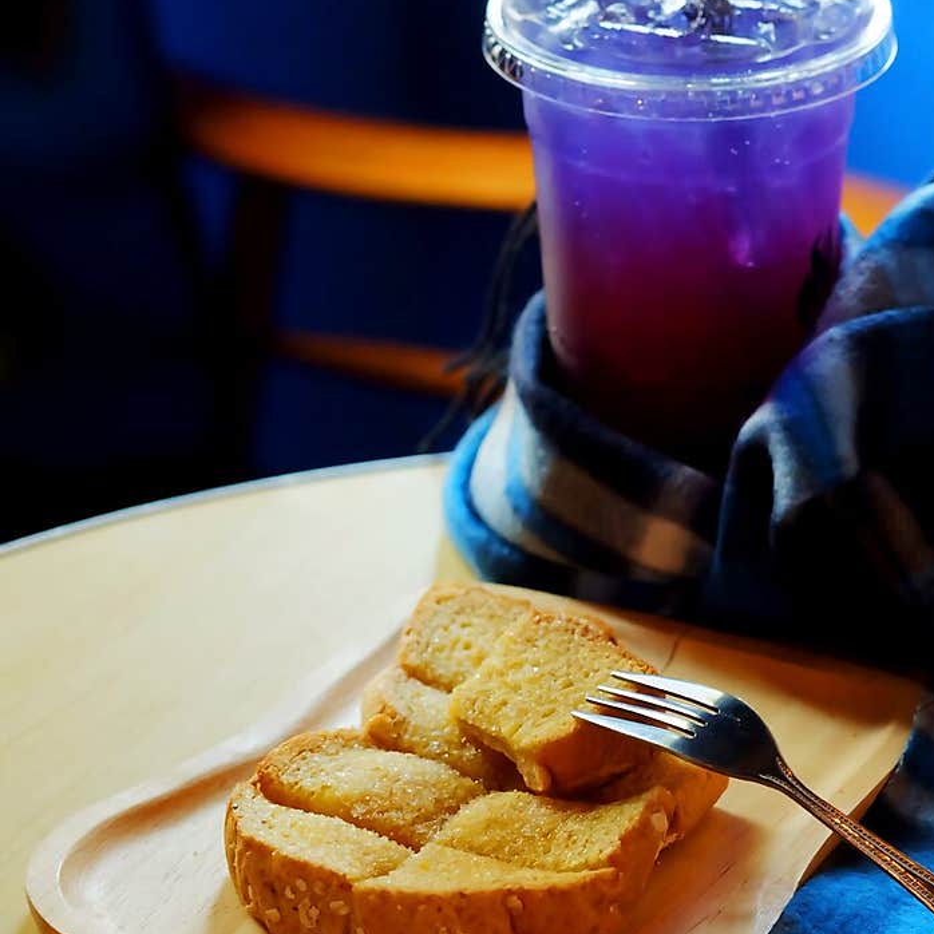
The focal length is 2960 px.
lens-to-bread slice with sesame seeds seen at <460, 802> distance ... 67.5 centimetres
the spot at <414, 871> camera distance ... 64.6 centimetres
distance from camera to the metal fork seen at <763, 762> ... 67.2 centimetres
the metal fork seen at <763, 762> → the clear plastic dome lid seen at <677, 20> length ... 18.6 centimetres
